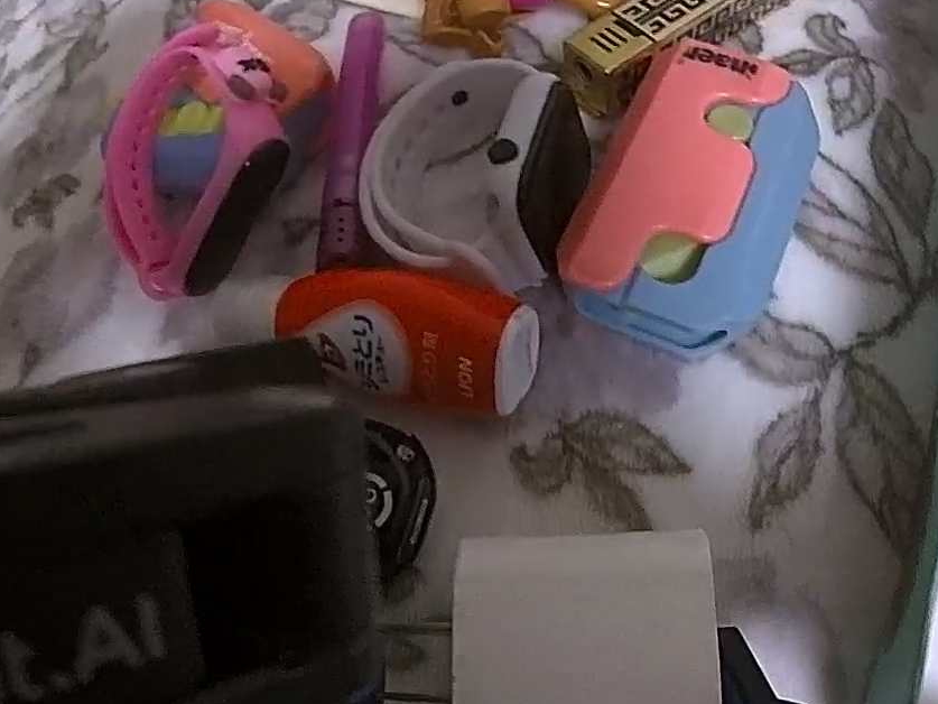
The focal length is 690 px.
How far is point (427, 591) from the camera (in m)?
0.134
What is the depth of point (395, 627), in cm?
13.4
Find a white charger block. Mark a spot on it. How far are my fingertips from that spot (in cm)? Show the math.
Where the fingertips would meet: at (537, 646), depth ≈ 12.9 cm
White charger block: at (584, 647), depth ≈ 10.1 cm
Forward = object depth - fingertip depth = 10.1 - 12.9 = -2.8 cm
Right of the fingertips ≈ 0.7 cm
Down from the fingertips ≈ -0.8 cm
Distance = sqrt(forward^2 + right^2 + down^2) = sqrt((-2.8)^2 + 0.7^2 + (-0.8)^2) = 3.0 cm
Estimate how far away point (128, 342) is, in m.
0.159
